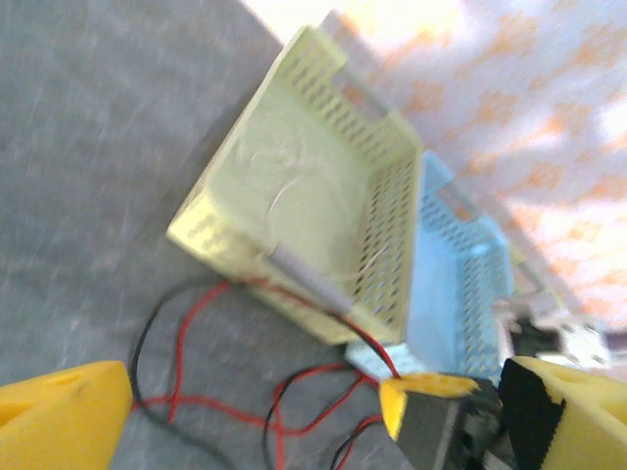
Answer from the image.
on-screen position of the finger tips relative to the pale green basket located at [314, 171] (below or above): Below.
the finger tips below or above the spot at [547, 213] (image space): Below.
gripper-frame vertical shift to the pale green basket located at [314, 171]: Down: 6cm.
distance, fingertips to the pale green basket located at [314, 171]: 38cm.
